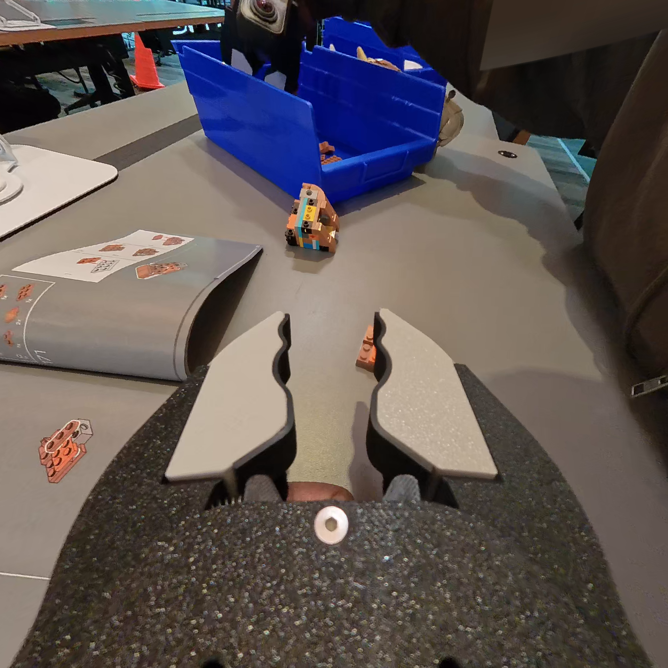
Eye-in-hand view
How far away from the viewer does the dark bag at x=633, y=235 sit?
The dark bag at x=633, y=235 sits about 24.1 centimeters away.
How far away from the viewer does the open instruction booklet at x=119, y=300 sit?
The open instruction booklet at x=119, y=300 sits about 16.6 centimeters away.
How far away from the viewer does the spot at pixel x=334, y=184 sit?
The spot at pixel x=334, y=184 sits about 30.4 centimeters away.
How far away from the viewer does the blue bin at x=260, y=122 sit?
The blue bin at x=260, y=122 sits about 31.1 centimeters away.
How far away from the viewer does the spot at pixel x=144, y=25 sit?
The spot at pixel x=144, y=25 sits about 157.9 centimeters away.
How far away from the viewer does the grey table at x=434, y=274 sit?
The grey table at x=434, y=274 sits about 27.9 centimeters away.
